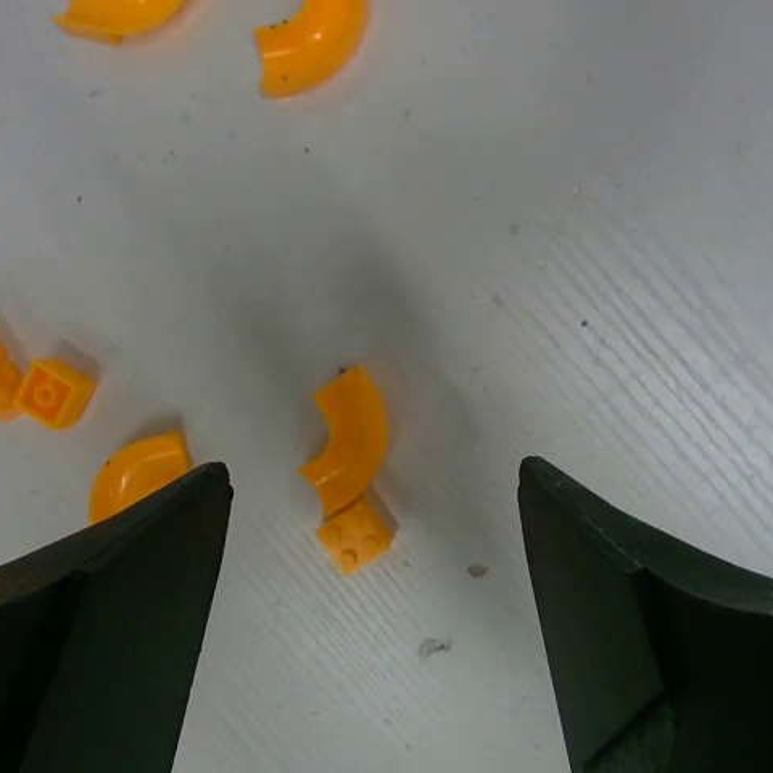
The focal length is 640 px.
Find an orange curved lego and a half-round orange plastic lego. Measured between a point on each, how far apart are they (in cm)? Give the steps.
Orange curved lego: at (305, 49), depth ≈ 17.2 cm
Half-round orange plastic lego: at (348, 401), depth ≈ 18.3 cm
Offset across the image ≈ 9.7 cm
Depth offset = 18.3 - 17.2 = 1.1 cm
Distance = √(offset across the image² + depth offset²) = √(9.7² + 1.1²) = 9.8 cm
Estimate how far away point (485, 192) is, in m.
0.18
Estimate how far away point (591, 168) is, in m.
0.17
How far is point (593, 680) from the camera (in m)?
0.09
